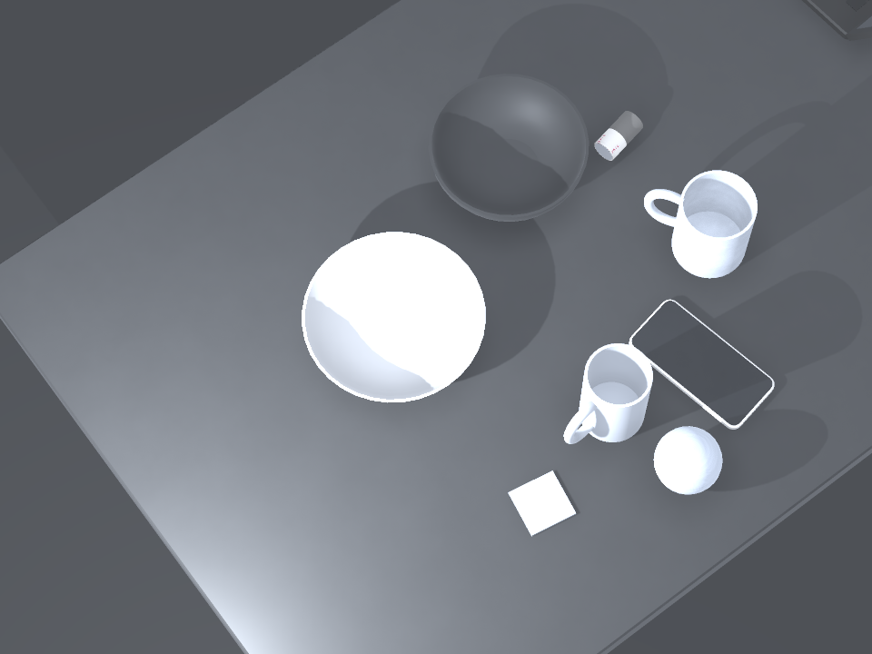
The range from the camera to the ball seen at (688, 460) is 2.05 metres.
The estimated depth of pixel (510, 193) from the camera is 2.22 metres.
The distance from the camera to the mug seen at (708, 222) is 2.21 metres.
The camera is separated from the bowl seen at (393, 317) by 2.18 metres.
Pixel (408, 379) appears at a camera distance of 2.15 metres.
